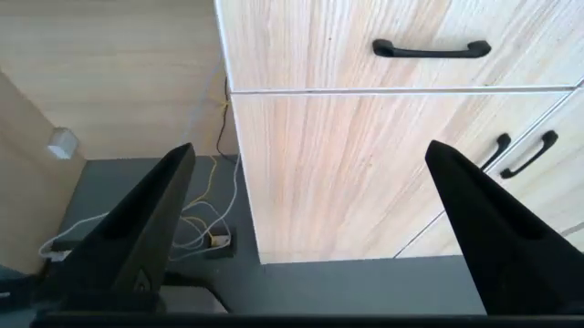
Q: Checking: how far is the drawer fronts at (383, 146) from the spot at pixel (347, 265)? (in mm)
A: 747 millimetres
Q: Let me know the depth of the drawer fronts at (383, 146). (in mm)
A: 482 millimetres
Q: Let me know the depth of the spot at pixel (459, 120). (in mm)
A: 447 millimetres
